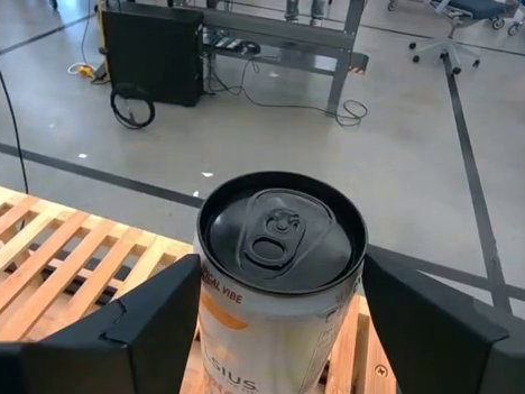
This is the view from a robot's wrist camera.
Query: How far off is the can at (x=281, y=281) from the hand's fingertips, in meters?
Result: 0.005
